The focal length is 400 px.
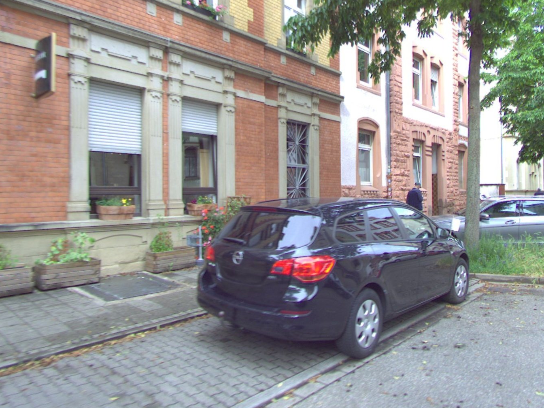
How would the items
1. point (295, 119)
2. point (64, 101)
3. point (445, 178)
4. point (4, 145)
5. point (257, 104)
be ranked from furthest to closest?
point (445, 178) → point (295, 119) → point (257, 104) → point (64, 101) → point (4, 145)

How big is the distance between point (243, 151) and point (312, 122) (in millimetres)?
3002

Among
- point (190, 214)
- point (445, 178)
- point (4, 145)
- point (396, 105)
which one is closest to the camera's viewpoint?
point (4, 145)

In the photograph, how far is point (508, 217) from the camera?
971 cm

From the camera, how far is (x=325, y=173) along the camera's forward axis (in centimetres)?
1209

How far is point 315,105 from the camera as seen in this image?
1169cm

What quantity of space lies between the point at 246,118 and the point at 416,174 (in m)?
10.3

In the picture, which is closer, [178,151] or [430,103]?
[178,151]

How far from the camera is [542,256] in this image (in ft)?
26.7

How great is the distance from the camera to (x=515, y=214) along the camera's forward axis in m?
9.91

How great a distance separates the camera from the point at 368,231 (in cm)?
426

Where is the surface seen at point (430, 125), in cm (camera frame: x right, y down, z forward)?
(675, -324, 1721)

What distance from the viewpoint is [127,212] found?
722 centimetres

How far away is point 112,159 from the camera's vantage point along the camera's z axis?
1258 centimetres

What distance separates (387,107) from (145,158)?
402 inches

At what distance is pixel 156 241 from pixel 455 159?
1616 cm

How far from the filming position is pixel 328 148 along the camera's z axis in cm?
1218

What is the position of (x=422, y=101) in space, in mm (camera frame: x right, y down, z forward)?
(6412, -4199, 17176)

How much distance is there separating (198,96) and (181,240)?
116 inches

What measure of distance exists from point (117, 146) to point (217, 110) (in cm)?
256

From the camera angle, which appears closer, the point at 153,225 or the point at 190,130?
the point at 153,225

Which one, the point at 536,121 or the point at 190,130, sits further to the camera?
the point at 536,121

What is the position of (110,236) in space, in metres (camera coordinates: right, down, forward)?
(-2.88, 0.56, 7.11)
